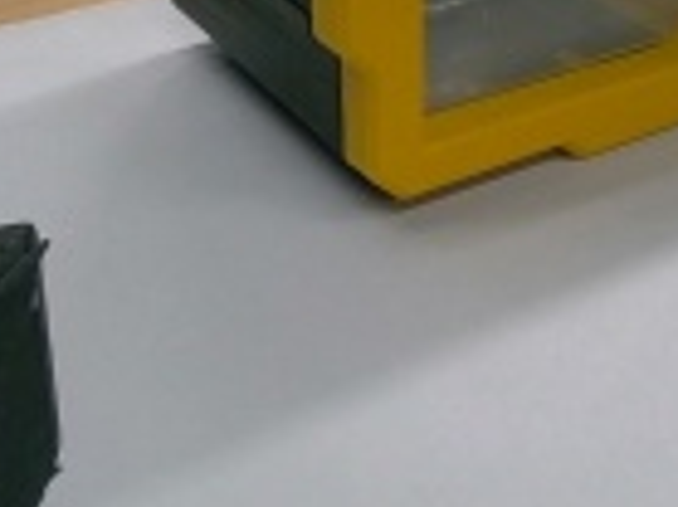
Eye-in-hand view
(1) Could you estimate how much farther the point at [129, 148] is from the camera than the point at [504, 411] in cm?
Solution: Approximately 10.5 centimetres.
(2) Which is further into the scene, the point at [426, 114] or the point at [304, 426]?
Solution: The point at [426, 114].
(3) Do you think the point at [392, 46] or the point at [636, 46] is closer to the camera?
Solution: The point at [392, 46].
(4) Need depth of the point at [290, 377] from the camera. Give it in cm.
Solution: Approximately 25.9 centimetres.
